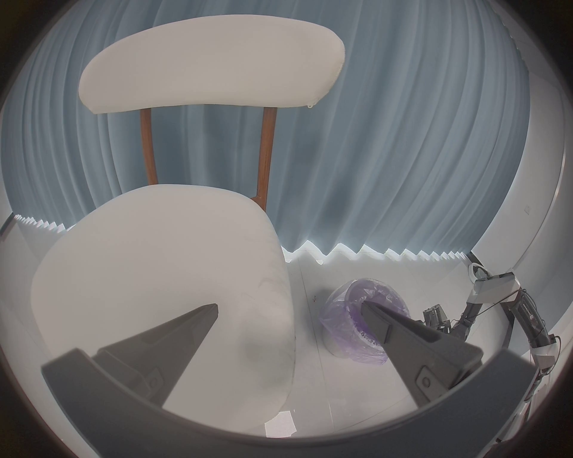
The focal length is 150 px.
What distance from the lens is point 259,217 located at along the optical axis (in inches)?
11.13

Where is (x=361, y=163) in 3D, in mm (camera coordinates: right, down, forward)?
(320, -284, 586)

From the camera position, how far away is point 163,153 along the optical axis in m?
0.446

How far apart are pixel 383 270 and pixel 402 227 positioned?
29.1 cm

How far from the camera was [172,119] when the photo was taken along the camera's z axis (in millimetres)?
387

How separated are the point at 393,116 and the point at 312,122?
331mm

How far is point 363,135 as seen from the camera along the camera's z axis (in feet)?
1.730

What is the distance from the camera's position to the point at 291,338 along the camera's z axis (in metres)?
0.146

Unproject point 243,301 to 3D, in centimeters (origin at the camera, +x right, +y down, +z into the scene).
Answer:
(-4.9, 8.3, 16.4)

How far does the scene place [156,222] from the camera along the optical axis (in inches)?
8.33

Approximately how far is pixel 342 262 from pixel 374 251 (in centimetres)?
31.3

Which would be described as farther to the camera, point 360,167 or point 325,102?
point 360,167

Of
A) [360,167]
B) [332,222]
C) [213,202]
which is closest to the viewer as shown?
[213,202]

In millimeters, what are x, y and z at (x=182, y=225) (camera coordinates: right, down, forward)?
(-168, -7, 222)

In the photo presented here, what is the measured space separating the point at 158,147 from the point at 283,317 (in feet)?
2.212

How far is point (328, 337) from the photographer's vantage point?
48.3 centimetres

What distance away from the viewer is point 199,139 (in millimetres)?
434

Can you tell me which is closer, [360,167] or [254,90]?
[254,90]

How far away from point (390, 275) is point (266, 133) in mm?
974

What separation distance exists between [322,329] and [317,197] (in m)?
0.544

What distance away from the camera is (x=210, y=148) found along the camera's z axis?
45.8 centimetres

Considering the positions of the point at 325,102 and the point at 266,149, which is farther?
the point at 325,102

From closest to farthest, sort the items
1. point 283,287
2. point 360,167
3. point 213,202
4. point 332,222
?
point 283,287
point 213,202
point 360,167
point 332,222
